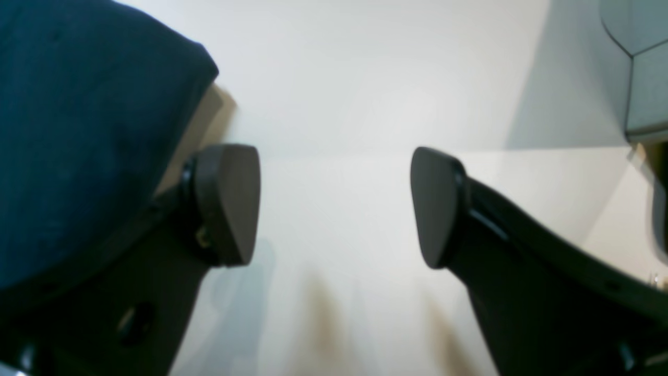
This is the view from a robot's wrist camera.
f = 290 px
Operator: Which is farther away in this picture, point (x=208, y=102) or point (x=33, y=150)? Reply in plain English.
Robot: It's point (x=208, y=102).
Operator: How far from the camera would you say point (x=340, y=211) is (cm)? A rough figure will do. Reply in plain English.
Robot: Maybe 20 centimetres.
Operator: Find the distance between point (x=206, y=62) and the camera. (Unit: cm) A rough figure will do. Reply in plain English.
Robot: I'd say 16 centimetres.
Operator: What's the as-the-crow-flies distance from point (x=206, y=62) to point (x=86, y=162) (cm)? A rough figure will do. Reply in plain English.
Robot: Roughly 8 centimetres in a straight line.
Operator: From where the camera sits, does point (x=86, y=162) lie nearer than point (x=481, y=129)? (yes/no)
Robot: Yes.
